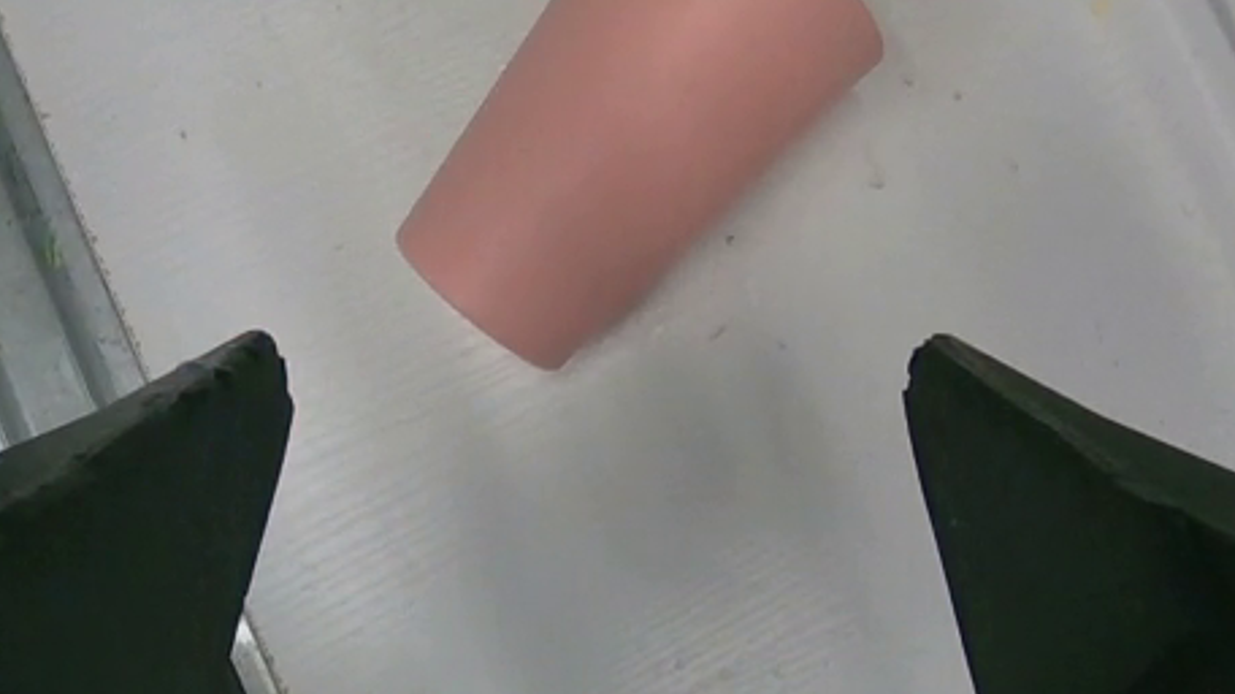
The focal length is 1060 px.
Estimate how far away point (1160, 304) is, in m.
0.331
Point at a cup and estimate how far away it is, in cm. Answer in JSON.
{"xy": [702, 33], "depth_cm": 25.4}
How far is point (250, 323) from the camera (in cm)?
33.2
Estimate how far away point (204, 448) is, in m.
0.118
